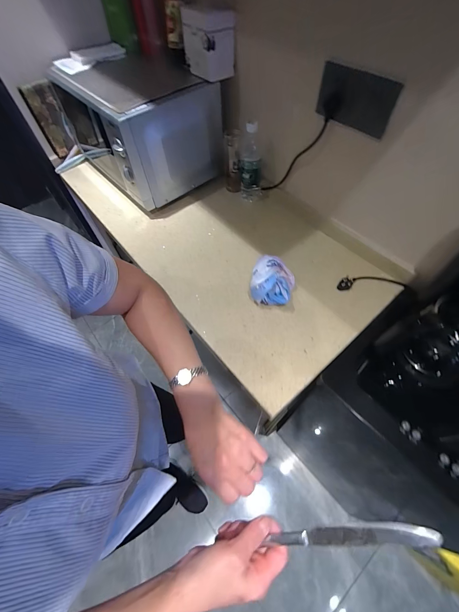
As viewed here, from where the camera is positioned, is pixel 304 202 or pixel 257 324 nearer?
pixel 257 324

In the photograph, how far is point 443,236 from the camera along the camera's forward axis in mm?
571

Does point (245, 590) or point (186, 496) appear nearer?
point (245, 590)

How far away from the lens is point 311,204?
0.784m

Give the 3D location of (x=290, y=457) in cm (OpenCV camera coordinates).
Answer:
(26.3, 65.6, 114.9)

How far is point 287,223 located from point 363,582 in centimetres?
129.5

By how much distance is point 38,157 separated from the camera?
101.0cm

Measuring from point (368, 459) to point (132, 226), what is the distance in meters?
1.297

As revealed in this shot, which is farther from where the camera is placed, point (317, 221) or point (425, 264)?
point (317, 221)

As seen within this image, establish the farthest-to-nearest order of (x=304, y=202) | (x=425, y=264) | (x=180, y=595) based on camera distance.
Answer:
(x=304, y=202) > (x=425, y=264) > (x=180, y=595)

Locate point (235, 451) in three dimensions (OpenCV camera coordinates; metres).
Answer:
(0.007, 0.163, 0.298)

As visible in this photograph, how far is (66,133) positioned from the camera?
0.988 m

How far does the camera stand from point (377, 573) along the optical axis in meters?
0.963

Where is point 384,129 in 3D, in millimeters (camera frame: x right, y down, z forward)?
(315, -358, 537)

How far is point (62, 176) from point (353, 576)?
184.8 centimetres

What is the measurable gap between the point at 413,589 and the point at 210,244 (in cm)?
137.0

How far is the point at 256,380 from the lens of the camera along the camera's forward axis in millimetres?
565

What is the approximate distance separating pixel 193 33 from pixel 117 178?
1.527 feet

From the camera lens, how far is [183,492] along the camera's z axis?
1064 millimetres

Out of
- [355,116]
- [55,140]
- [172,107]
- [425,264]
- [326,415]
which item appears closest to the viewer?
[355,116]

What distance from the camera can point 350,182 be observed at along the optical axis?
2.206ft

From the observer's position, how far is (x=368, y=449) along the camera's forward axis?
44.33 inches

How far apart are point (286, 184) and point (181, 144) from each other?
0.326 meters
